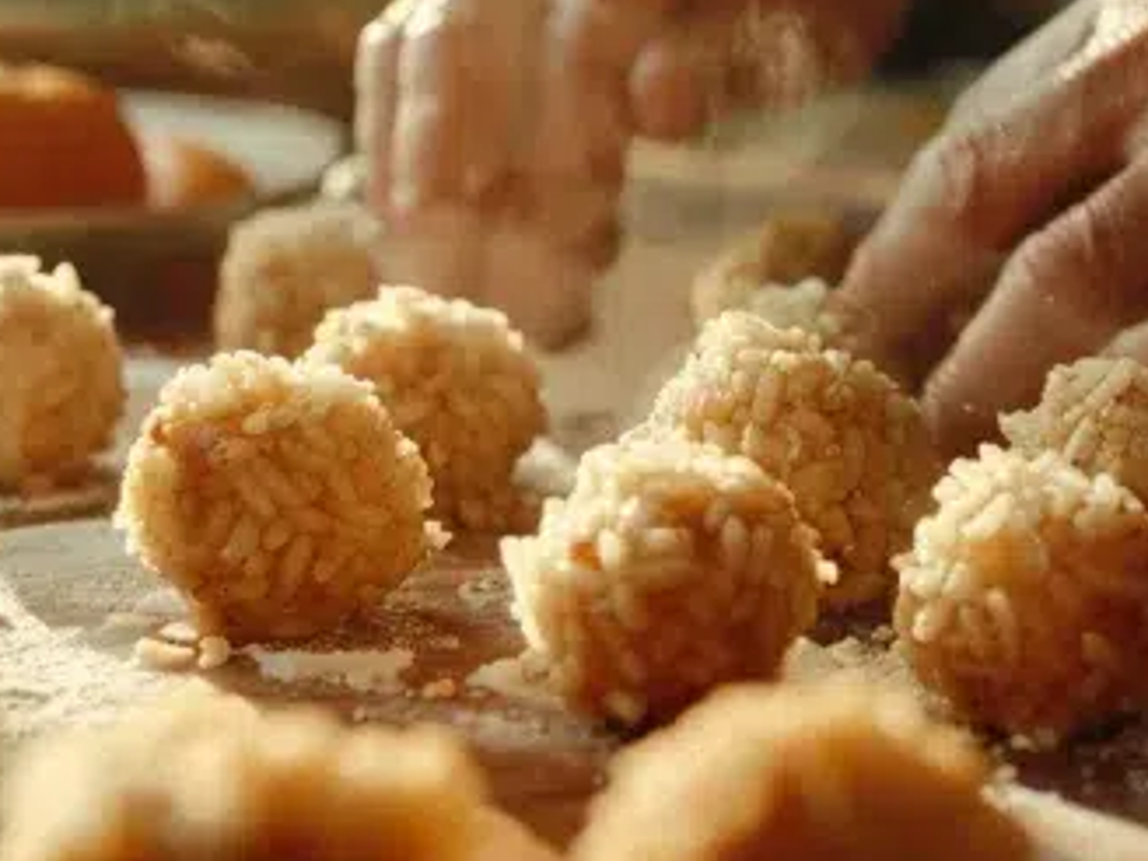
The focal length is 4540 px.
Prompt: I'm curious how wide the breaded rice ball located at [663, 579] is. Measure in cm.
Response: around 4.7 centimetres

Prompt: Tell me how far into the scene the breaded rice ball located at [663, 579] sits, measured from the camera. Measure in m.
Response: around 0.801 metres

